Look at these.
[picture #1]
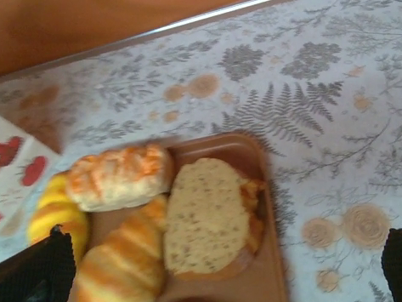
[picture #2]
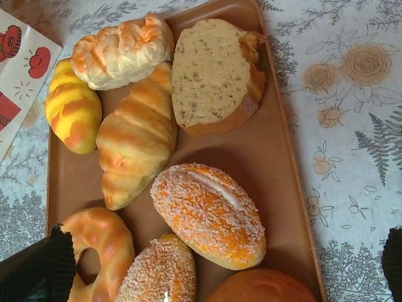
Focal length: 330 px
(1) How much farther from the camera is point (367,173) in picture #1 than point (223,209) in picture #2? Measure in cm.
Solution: 5.1 cm.
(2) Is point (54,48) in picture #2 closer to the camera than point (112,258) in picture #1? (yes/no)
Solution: No.
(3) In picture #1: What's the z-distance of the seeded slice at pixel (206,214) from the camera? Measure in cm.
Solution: Roughly 30.4 cm.
